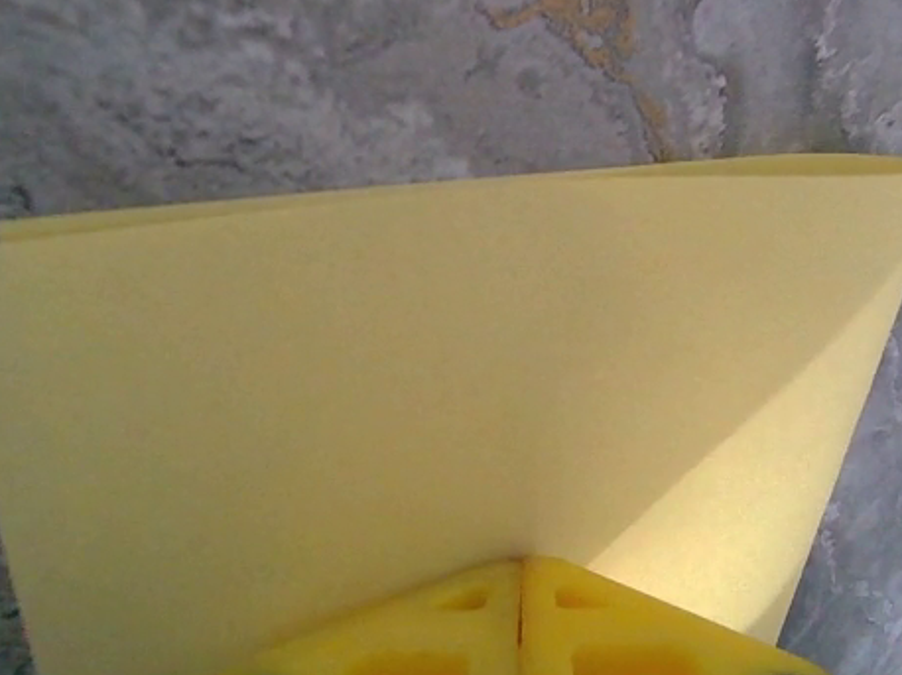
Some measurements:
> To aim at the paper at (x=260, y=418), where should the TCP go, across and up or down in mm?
21 millimeters left and 36 millimeters up.
